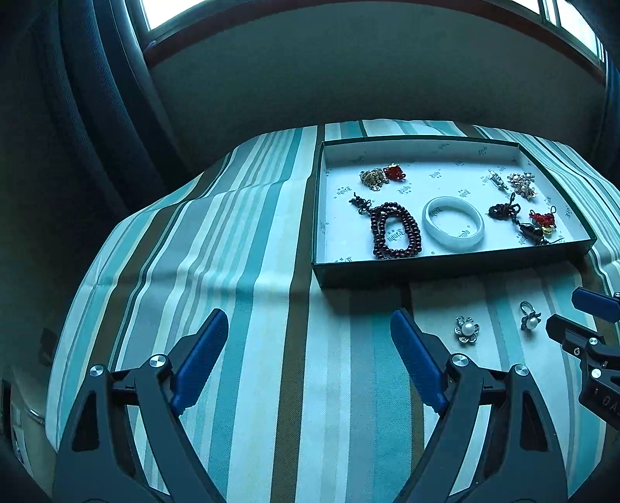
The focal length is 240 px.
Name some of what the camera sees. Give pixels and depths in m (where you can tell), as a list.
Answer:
- ring (530, 316)
- tray (446, 267): 0.163 m
- brooch (466, 329): 0.142 m

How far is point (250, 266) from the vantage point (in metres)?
0.231

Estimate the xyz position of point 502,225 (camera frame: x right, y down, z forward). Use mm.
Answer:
(211, -28, 197)

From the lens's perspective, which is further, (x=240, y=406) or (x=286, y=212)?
(x=286, y=212)

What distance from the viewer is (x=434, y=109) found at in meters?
0.595

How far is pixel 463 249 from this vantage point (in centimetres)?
19.0

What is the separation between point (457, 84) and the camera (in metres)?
0.508

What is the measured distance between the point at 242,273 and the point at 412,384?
0.177m

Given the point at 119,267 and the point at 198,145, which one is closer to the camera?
the point at 119,267

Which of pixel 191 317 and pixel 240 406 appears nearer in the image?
pixel 240 406

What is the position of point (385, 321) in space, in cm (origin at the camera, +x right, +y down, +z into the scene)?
(5.7, 5.3, 16.9)

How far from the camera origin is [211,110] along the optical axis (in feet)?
2.115

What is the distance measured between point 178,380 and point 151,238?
317 mm

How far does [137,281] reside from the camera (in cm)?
24.8

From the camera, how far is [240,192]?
1.047 feet

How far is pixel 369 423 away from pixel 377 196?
22.7 centimetres

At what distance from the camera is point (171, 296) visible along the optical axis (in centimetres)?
22.2

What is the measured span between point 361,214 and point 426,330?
13.6 cm
